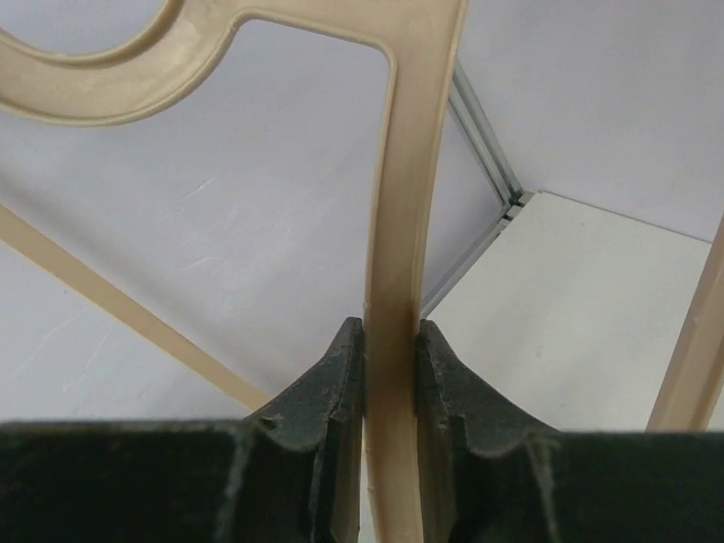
Tell me the distance from the viewpoint to the point at (205, 177).
55.6 cm.
distance camera the point at (140, 242)
54.9 cm.
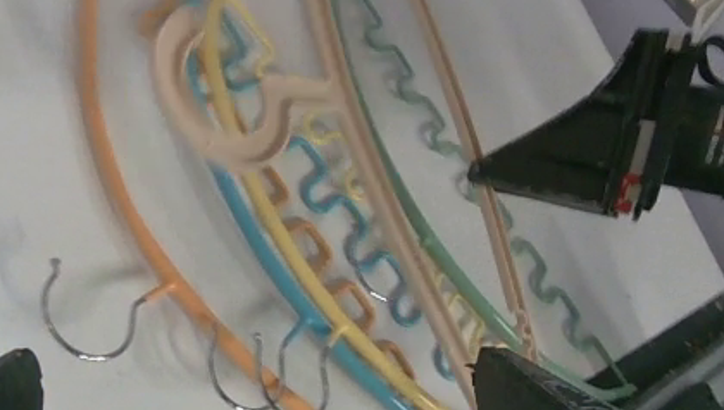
Tell me the distance from the viewpoint to the point at (512, 298).
57.6 cm.
distance camera the point at (571, 262)
65.0 cm.
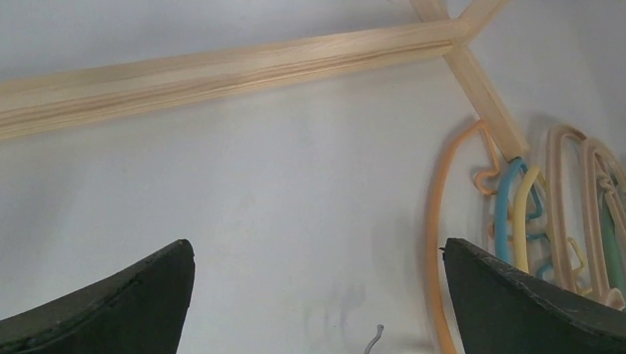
Tell me the distance from the viewpoint to the point at (481, 127).
42.9 cm.
distance camera the point at (299, 292)
29.8 cm.
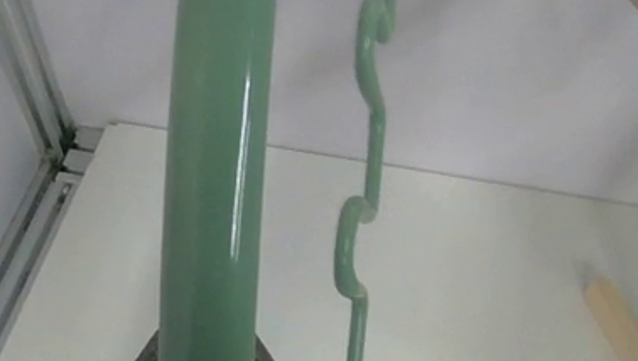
Tell me the distance from the viewpoint to the point at (503, 275).
61.7 cm.
distance camera the point at (149, 312)
58.3 cm.
